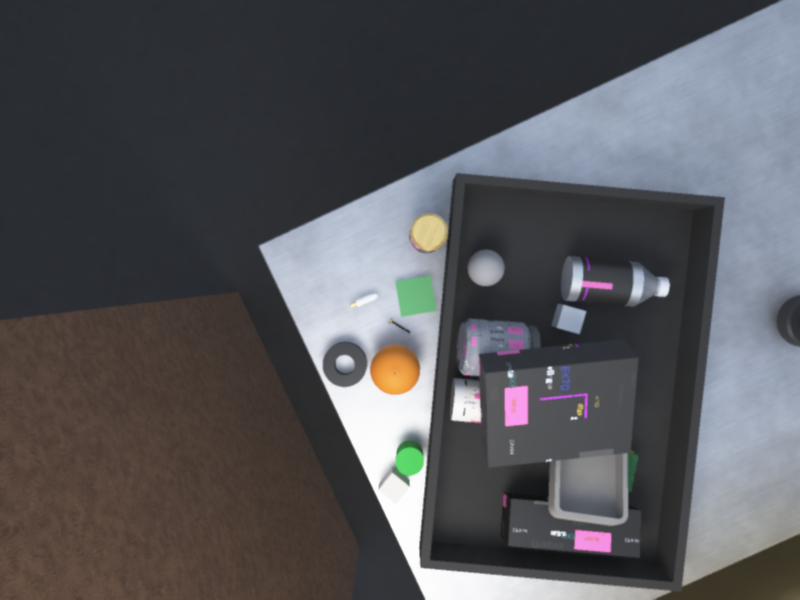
The estimated depth of the cube at x=568, y=318 from the camera is 1016 millimetres.
From the viewpoint of this photo, the box at x=565, y=534 is 990 millimetres away.
The depth of the bottle at x=609, y=282 is 982 millimetres.
The block at x=394, y=485 sits 1031 millimetres from the camera.
The bottle at x=609, y=282 and the cube at x=568, y=318 are 83 millimetres apart.
A string stretched from the box at x=565, y=534 to the block at x=394, y=485 would measure 269 millimetres.
